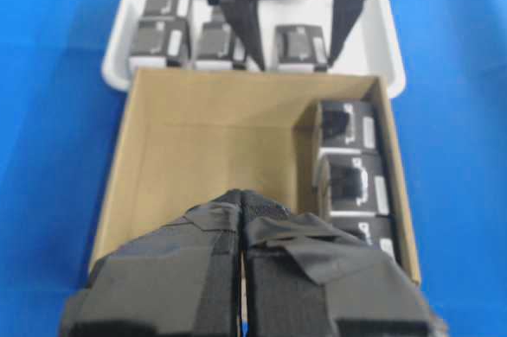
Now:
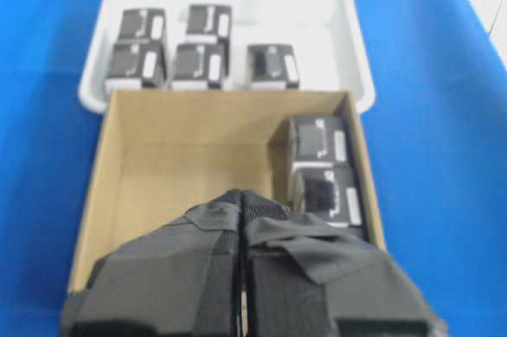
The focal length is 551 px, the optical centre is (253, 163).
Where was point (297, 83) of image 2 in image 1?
[325, 66]
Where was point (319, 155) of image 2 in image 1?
[347, 142]
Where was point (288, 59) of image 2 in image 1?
[317, 41]
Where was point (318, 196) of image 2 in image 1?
[345, 184]
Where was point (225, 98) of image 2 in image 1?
[250, 79]
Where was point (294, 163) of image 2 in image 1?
[321, 149]
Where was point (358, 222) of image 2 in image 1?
[386, 212]
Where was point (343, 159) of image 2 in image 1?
[371, 146]
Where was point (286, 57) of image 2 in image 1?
[315, 39]
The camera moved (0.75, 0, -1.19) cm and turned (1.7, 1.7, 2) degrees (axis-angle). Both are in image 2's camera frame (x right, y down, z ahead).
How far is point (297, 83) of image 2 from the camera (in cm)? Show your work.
Match in image 1: (325, 66)
Lens distortion: small
With the camera's turn undone = (325, 66) rotated by (-1.7, -1.7, -2) degrees = (305, 81)
Parallax in x = 305 - 297 = 8 px, too small to triangulate
Depth ~ 53.1 cm
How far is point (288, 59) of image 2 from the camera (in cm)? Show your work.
Match in image 1: (317, 41)
Lens distortion: small
With the camera's turn undone = (317, 41) rotated by (-1.7, -1.7, -2) degrees = (296, 57)
Parallax in x = 296 - 288 = 8 px, too small to triangulate
Depth ~ 54.9 cm
